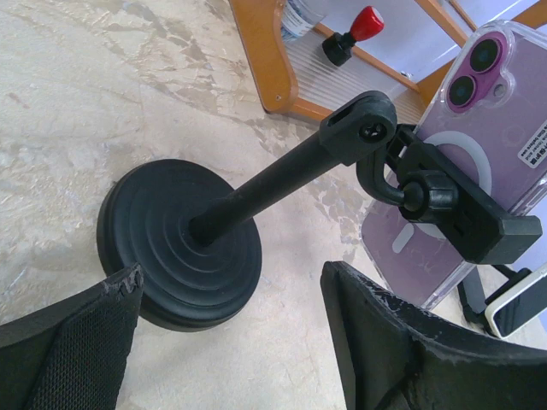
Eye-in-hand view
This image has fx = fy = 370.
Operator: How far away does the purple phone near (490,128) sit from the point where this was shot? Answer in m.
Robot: 0.172 m
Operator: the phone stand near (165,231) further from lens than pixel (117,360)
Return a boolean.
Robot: true
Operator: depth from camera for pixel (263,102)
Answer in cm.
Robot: 37.0 cm
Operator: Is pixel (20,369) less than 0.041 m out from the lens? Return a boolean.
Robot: false
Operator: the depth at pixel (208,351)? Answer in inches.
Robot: 8.5 in
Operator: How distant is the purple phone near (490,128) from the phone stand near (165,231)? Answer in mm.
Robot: 174 mm
